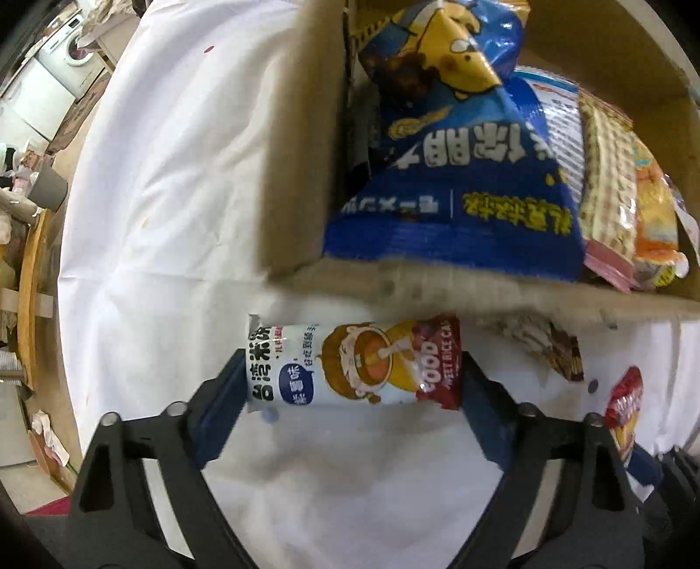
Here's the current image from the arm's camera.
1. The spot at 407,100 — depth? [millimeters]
It's 65 mm away.
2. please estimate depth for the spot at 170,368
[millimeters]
The camera is 111 mm from the spot at 170,368.
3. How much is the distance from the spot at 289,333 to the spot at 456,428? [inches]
Just about 3.6 in.
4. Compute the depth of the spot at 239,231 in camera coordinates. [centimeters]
Roughly 12.6 cm.
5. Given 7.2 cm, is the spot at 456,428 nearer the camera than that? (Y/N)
N
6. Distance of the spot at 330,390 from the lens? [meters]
That's 0.091 m.
